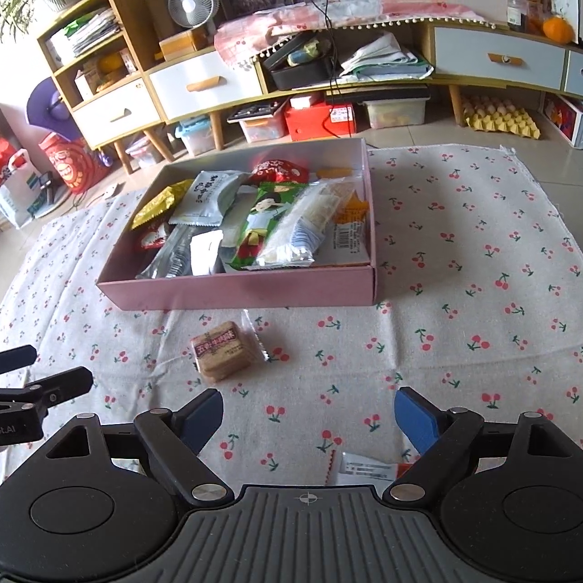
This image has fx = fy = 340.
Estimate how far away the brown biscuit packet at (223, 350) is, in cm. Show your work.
True span ≈ 3.8 cm
Edges: (212, 328), (235, 373)
Span in pixels = √((235 - 212)² + (373 - 328)²) = 51 px
Distance from the camera = focal length · true span / span in pixels = 340 · 3.8 / 51 = 25.3 cm
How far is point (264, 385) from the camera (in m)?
0.24
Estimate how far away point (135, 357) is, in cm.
26.8
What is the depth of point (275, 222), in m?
0.26
